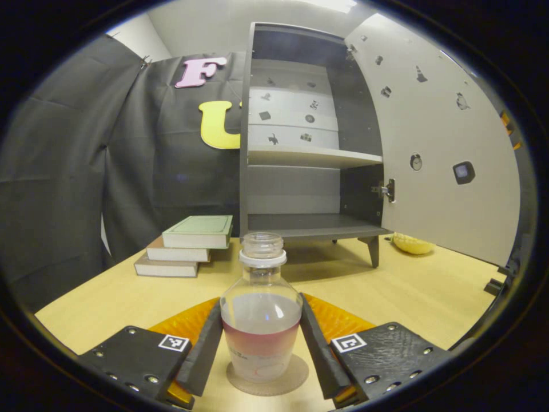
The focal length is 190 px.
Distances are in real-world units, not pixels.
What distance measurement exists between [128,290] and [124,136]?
2.889 ft

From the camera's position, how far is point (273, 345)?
96mm

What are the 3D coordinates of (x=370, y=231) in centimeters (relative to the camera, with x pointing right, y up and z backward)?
(24.0, -7.0, -40.5)

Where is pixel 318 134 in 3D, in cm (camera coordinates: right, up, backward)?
(18.2, 32.6, -66.9)

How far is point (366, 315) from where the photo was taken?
10.29 inches

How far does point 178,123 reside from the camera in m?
0.74

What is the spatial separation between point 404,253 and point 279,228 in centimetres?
52.2

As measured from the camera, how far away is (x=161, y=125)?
72.0 centimetres

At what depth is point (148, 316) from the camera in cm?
21.8

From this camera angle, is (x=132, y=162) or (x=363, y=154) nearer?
(x=363, y=154)

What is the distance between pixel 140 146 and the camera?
693 millimetres

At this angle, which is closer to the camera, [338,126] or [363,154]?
[363,154]

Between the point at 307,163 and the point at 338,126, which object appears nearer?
the point at 307,163

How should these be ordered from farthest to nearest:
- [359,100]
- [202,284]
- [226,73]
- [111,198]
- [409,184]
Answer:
[226,73], [111,198], [359,100], [202,284], [409,184]

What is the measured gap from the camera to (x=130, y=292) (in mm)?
276

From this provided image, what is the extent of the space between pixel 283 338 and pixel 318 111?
0.82m

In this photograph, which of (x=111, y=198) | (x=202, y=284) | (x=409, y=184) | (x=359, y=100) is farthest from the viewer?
(x=111, y=198)

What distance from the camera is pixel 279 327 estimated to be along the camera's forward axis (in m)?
0.10

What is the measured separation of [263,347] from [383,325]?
0.280ft

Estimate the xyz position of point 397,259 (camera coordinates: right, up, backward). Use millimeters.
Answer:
(431, -205, -503)

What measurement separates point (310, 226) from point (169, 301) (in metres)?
0.39

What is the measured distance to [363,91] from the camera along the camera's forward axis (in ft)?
1.43

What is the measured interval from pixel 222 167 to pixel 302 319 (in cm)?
77.0
